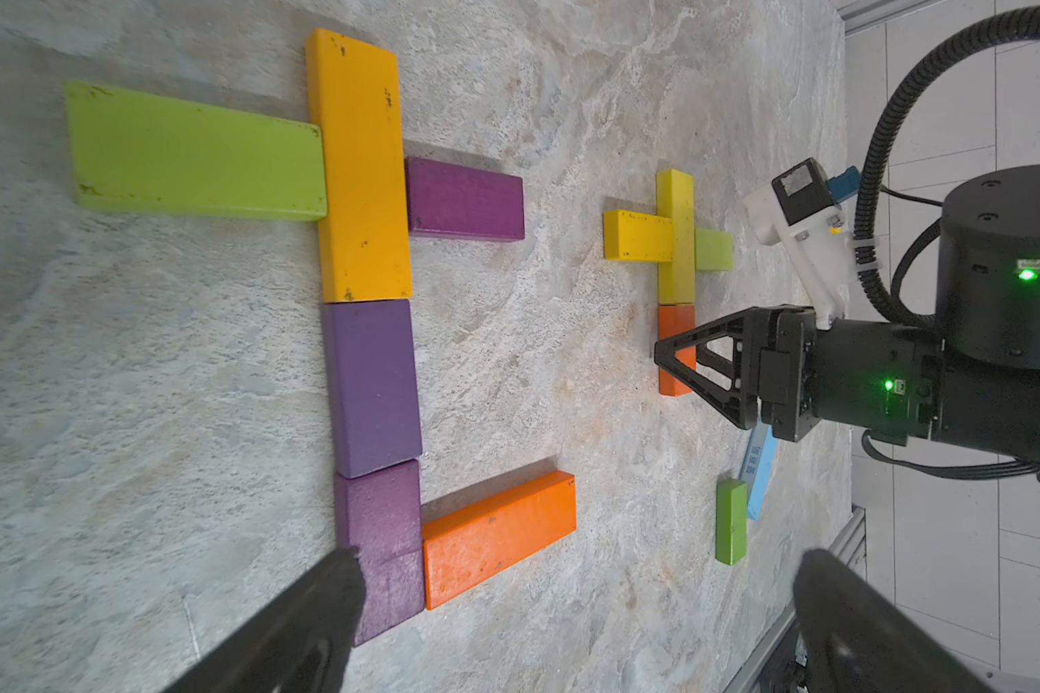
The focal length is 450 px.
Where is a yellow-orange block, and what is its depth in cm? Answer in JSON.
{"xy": [352, 74], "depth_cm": 16.4}
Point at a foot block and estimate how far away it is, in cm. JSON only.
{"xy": [366, 329], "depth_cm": 16.8}
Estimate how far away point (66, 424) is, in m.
0.12
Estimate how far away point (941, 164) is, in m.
0.67
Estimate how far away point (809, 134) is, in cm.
57.2
